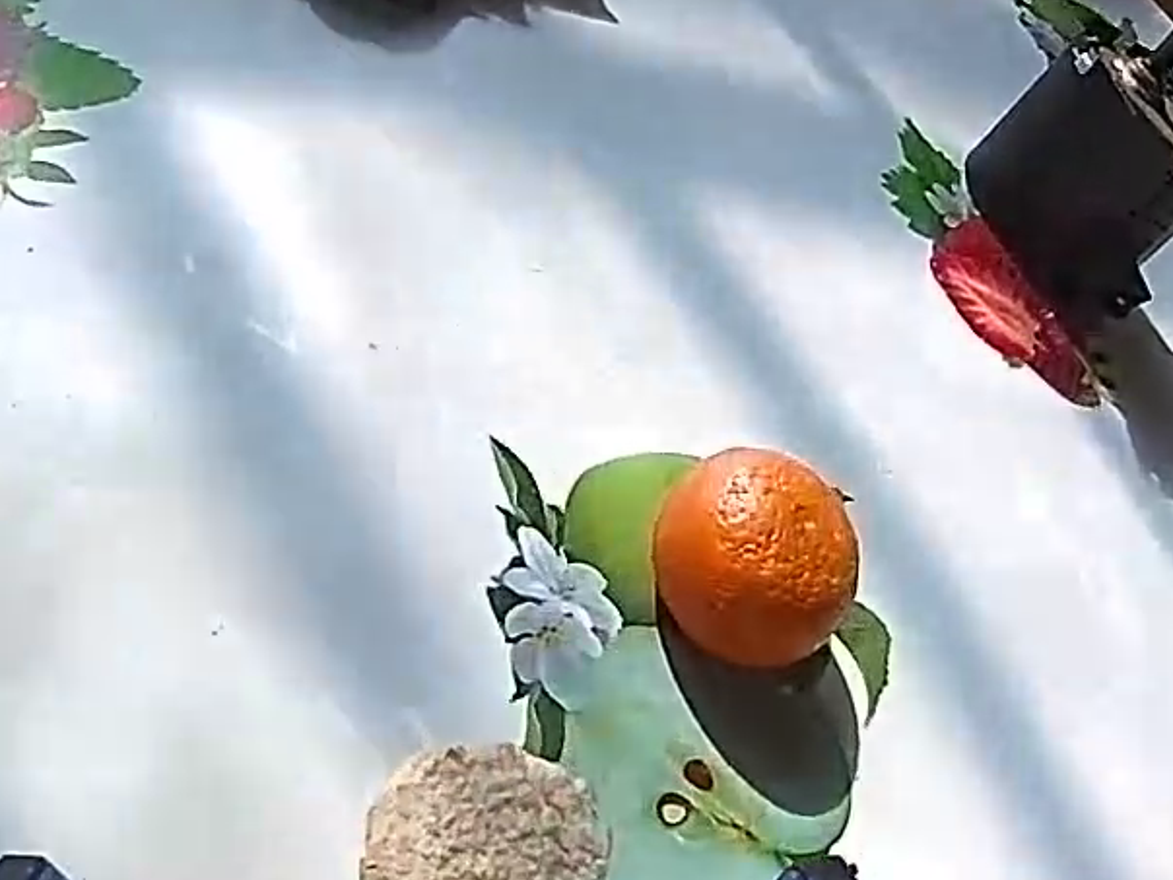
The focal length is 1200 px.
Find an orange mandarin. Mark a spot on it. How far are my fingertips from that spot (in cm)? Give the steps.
Where the fingertips would meet: at (420, 866), depth ~ 13.1 cm
Orange mandarin: at (754, 554), depth ~ 16.9 cm
Ahead = object depth - fingertip depth = 16.9 - 13.1 = 3.8 cm
Right of the fingertips ~ 4.8 cm
Down from the fingertips ~ -3.5 cm
Straight-line distance = sqrt(ahead**2 + right**2 + down**2) = sqrt(3.8**2 + 4.8**2 + (-3.5)**2) = 7.1 cm
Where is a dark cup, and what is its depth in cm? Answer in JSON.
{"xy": [1109, 181], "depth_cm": 26.1}
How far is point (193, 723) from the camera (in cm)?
15.0
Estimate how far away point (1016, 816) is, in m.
0.19
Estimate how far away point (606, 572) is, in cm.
18.6
